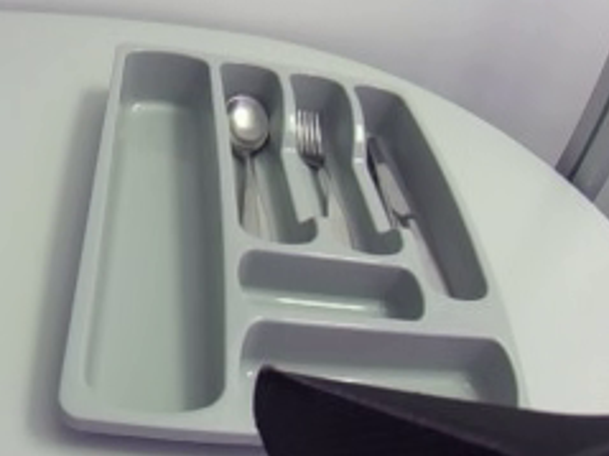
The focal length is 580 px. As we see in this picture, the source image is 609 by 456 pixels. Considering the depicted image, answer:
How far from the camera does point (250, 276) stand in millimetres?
362

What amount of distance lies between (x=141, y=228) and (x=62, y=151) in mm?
110

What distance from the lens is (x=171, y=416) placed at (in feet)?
0.871

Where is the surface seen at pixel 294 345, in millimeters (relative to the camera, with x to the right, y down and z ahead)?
(-4, 68, 337)

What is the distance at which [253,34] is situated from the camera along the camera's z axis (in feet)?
2.449

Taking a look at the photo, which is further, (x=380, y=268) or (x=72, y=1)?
(x=72, y=1)

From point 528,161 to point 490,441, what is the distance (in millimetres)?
694

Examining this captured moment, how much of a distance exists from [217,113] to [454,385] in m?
0.265

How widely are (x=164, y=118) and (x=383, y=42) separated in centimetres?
40.6

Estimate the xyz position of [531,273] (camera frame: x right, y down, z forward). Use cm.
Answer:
(21.6, 4.0, 51.1)

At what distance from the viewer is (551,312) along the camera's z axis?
1.577 feet

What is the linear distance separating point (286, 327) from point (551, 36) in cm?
75.2

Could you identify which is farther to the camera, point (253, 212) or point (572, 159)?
point (572, 159)

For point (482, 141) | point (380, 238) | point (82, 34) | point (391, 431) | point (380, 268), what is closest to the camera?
point (391, 431)

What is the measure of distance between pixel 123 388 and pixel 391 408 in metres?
0.261

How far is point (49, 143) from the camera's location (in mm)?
443

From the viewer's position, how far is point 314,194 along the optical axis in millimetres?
489

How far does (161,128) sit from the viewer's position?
0.501 m

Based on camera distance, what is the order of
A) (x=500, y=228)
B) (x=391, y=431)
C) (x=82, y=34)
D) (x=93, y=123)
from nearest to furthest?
1. (x=391, y=431)
2. (x=93, y=123)
3. (x=500, y=228)
4. (x=82, y=34)

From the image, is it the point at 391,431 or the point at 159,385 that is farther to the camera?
the point at 159,385

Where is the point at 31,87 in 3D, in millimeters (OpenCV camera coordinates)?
(-255, -139, 500)

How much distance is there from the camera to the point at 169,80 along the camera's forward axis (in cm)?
51.1

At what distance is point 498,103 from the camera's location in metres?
0.902
